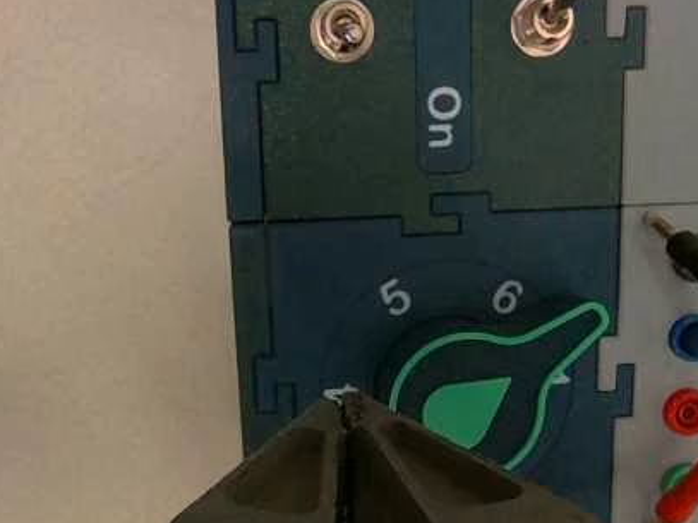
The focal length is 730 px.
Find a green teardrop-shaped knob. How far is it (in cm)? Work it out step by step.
Position in the image: (487, 398)
Edges: (438, 388), (495, 417)
Apparent span = √((495 − 438)² + (417 − 388)²) = 64 px
Actual span ≈ 1.7 cm
Depth = focal length × actual span / apparent span = 730 × 1.7 / 64 = 19.4 cm
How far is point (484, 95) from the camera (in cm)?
19.7
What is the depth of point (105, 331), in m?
0.293
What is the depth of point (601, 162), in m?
0.201
